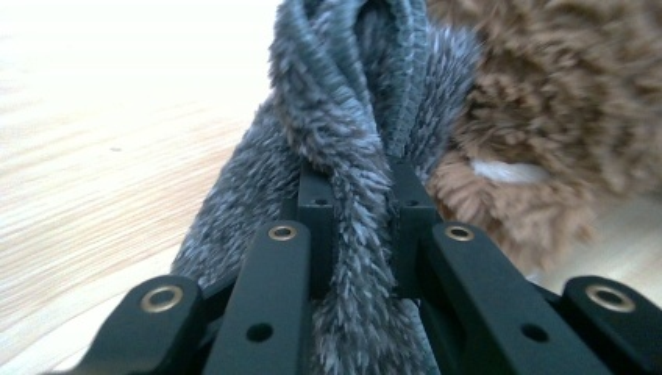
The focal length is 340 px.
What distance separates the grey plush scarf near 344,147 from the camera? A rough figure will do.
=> About 9 cm
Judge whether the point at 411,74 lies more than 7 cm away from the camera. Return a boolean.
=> True
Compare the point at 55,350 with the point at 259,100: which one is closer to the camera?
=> The point at 55,350
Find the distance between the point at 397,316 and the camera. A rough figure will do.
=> About 8 cm
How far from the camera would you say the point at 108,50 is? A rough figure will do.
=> About 22 cm
